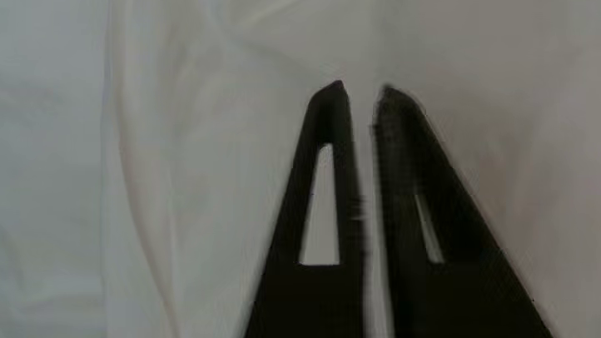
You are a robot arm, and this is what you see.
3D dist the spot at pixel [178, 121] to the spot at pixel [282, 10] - 0.06 m
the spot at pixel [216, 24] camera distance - 0.20 m
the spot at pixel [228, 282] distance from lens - 0.21 m
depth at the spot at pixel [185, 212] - 0.21 m
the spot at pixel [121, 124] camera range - 0.20 m
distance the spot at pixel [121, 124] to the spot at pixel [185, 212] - 0.04 m
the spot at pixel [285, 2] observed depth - 0.20 m
